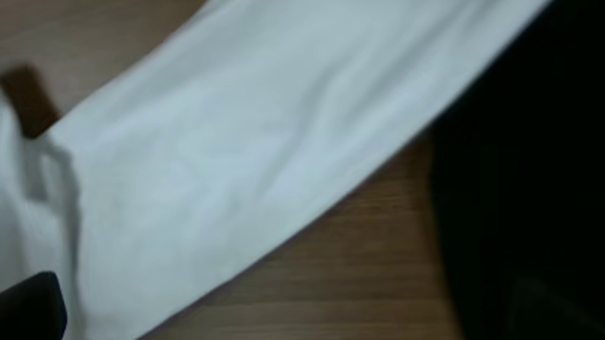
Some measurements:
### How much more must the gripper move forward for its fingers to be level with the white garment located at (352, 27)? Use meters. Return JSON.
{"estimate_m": 0.134}

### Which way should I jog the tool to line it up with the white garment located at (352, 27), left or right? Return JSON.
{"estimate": "right"}

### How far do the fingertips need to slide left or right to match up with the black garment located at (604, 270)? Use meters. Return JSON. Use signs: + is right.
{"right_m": 0.147}

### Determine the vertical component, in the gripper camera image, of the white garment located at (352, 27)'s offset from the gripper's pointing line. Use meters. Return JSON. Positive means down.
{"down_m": -0.026}

